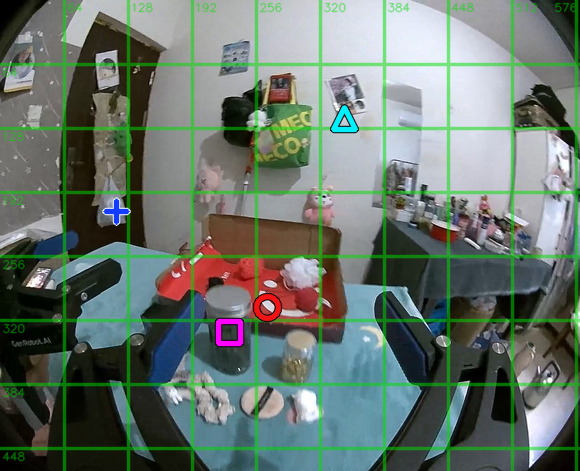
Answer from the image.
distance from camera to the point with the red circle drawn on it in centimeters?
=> Approximately 43.1 centimeters.
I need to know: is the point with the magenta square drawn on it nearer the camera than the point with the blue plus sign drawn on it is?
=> Yes.
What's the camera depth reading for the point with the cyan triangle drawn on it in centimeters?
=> Roughly 123.1 centimeters from the viewpoint.
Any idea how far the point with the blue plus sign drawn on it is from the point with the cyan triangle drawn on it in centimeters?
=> approx 154.9 centimeters
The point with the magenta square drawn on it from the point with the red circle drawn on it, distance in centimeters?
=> It comes to 19.6 centimeters.
